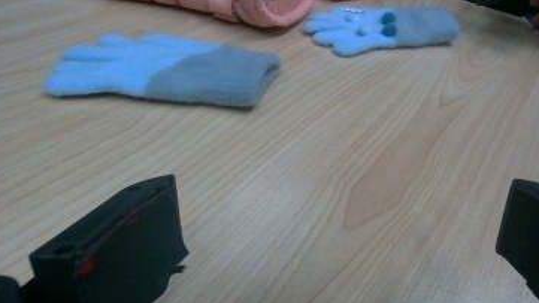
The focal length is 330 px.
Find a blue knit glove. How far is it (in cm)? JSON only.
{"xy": [164, 67], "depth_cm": 19.8}
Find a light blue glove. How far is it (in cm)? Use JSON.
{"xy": [359, 30], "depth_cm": 27.4}
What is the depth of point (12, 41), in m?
0.226
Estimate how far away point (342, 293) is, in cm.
12.5
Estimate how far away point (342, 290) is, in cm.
12.6
